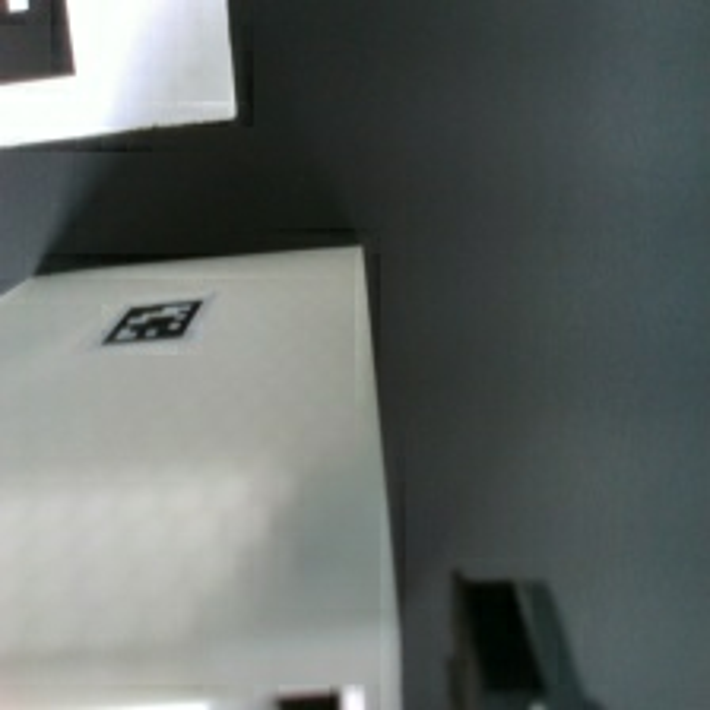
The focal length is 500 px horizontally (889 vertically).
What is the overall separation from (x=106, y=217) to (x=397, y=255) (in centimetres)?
10.4

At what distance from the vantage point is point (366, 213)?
0.586 ft

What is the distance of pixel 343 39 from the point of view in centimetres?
17.0

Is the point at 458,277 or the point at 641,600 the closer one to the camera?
the point at 458,277

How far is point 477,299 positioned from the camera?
0.596ft

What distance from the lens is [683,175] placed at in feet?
0.59

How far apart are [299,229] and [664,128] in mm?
130

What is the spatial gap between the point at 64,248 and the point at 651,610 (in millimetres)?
240

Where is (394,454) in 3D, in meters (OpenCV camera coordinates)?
(0.013, 0.023, 0.192)

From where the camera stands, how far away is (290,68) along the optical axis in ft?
0.56

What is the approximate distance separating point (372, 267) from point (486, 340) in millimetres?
45

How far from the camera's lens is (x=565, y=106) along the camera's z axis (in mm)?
175

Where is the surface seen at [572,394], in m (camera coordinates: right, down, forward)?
(0.080, 0.010, 0.188)

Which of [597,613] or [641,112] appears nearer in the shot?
[641,112]

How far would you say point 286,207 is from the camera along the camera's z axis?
17.9 cm

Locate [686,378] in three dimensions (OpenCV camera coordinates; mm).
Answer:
(123, 6, 190)

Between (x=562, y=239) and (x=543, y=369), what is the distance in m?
0.03

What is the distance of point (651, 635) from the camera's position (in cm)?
20.8

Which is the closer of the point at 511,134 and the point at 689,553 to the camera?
the point at 511,134

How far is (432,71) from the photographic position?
0.566 ft

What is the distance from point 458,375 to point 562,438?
43 millimetres
